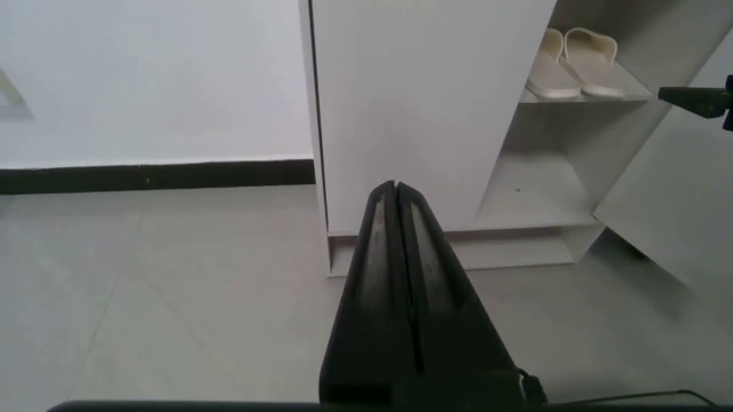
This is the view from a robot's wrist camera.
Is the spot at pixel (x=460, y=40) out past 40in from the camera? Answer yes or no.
no
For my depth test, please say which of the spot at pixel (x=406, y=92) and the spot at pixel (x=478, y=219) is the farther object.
the spot at pixel (x=478, y=219)
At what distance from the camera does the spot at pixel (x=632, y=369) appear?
approximately 25.7in
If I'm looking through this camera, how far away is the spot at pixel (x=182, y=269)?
approximately 29.0in
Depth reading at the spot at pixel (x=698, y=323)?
approximately 27.9in
